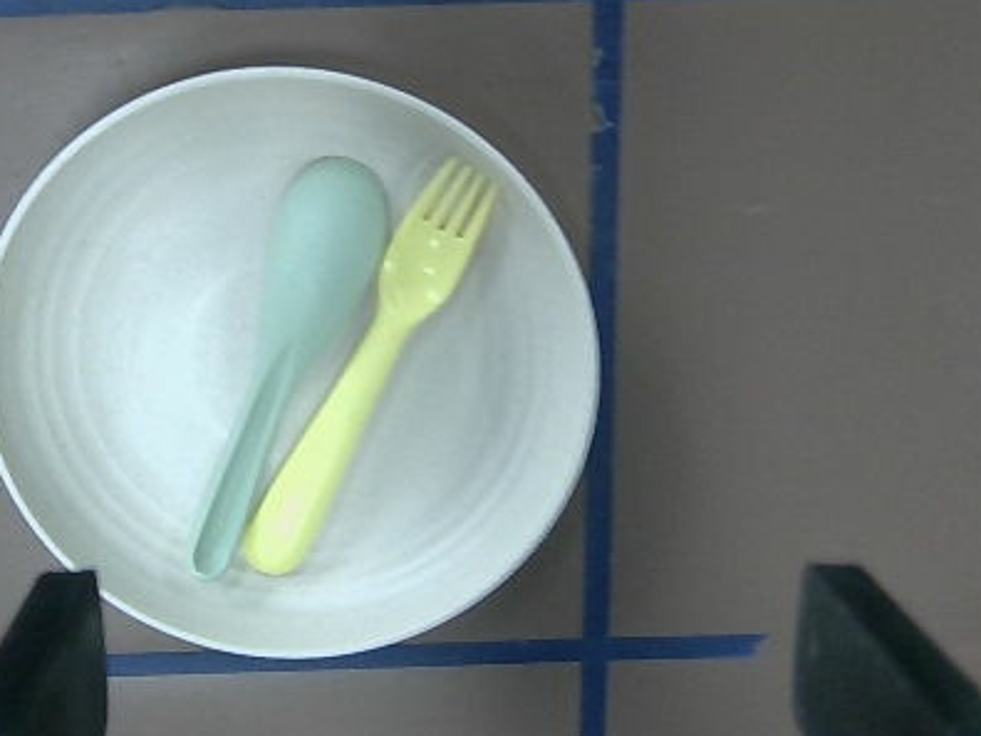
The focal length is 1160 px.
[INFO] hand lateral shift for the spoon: 3 centimeters left
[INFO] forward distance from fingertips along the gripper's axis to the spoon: 22 centimeters
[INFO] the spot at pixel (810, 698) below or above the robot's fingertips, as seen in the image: below
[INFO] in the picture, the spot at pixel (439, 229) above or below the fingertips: above
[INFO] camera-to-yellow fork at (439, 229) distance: 37 centimeters
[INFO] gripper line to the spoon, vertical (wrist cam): 2 centimeters up
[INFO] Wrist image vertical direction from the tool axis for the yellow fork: up
